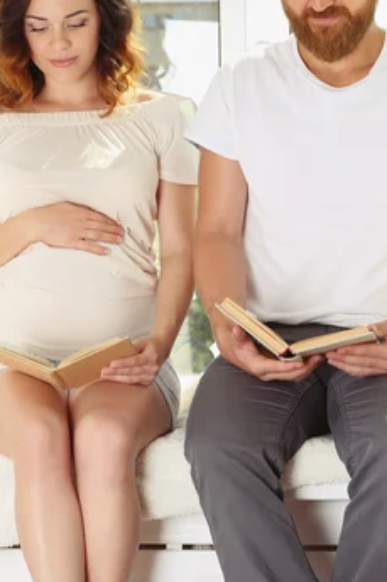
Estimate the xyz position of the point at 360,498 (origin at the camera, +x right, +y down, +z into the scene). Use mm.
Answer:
(246, 305, 1951)

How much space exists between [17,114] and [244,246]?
1.62 feet

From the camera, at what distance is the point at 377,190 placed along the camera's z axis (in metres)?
2.29

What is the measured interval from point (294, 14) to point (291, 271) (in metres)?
0.44

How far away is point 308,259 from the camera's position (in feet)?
7.59

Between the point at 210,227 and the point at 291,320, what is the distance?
22 centimetres

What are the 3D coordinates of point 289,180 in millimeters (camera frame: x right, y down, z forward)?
(167, -192, 2316)

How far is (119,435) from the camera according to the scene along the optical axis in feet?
6.77

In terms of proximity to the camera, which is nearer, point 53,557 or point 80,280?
point 53,557

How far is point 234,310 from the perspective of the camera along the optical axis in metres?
2.03

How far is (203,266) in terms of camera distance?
2296mm

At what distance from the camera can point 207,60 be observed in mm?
2925

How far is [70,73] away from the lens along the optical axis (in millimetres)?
2428

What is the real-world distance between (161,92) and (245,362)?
36.0 inches

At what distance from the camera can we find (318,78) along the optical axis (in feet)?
7.67

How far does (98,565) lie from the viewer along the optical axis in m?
2.02

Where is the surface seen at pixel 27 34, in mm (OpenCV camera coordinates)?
(-297, -459, 2423)

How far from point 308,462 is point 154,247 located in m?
0.65

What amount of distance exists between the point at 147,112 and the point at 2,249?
14.8 inches
